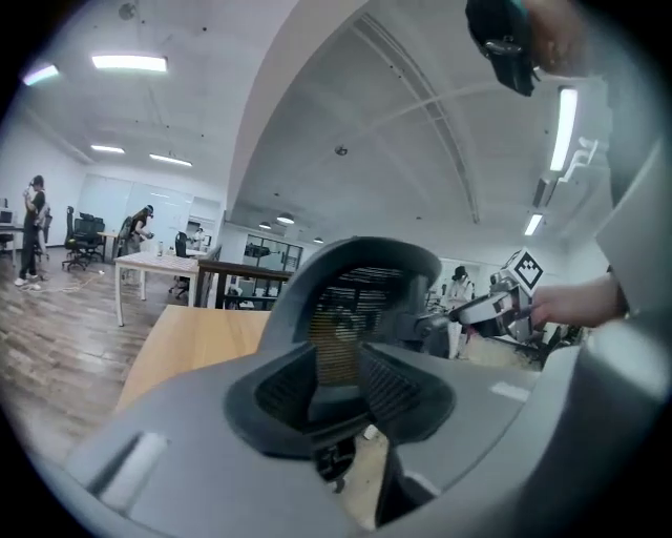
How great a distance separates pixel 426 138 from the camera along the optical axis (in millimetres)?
2011

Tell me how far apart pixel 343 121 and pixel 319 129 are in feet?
1.668

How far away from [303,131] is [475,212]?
15.772 feet

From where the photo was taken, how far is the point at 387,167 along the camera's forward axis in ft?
10.234

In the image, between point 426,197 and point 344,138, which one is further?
point 426,197

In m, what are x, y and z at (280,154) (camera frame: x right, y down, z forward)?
(-1.306, -2.674, 3.178)

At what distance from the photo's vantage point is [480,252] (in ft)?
13.035

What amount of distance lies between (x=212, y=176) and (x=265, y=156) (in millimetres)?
2117

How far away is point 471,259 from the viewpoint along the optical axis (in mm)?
4140

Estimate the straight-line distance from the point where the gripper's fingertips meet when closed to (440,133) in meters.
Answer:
3.021

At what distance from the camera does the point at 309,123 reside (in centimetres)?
220.4

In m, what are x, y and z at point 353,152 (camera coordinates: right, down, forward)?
(0.356, -2.389, 2.861)

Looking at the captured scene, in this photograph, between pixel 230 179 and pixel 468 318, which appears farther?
pixel 230 179

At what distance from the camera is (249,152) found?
55.68 inches

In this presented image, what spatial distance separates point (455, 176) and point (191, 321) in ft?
14.795

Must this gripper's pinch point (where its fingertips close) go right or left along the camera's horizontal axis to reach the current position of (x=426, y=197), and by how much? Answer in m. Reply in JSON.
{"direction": "right", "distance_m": 2.508}

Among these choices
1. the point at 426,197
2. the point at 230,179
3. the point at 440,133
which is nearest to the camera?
the point at 440,133

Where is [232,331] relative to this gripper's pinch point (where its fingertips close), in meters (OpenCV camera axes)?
(-0.509, 0.255, 0.548)

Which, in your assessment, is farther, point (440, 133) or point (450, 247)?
point (450, 247)

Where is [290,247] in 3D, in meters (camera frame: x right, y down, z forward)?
(-1.749, -0.780, 5.894)

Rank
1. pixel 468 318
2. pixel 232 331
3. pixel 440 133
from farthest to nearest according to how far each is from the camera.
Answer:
1. pixel 440 133
2. pixel 232 331
3. pixel 468 318

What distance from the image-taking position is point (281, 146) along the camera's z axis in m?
2.872

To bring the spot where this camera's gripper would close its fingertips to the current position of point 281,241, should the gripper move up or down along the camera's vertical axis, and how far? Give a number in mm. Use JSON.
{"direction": "up", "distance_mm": 1065}

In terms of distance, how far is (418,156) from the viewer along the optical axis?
251.2 centimetres

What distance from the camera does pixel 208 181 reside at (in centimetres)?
376.4

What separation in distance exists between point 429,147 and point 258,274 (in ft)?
10.980

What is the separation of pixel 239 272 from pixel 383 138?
307.8 cm
